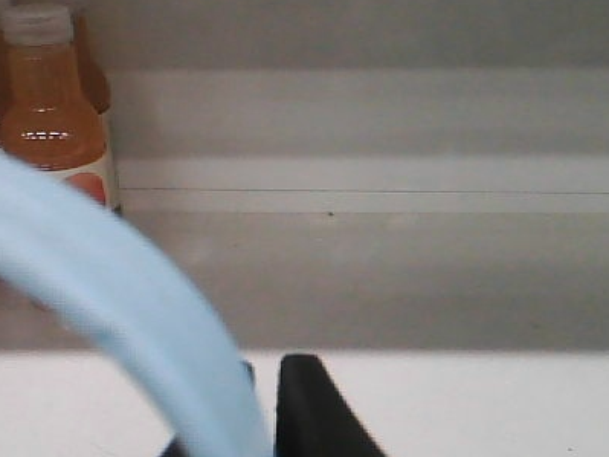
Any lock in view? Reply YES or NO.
NO

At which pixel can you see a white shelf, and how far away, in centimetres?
(483,431), 41.8cm

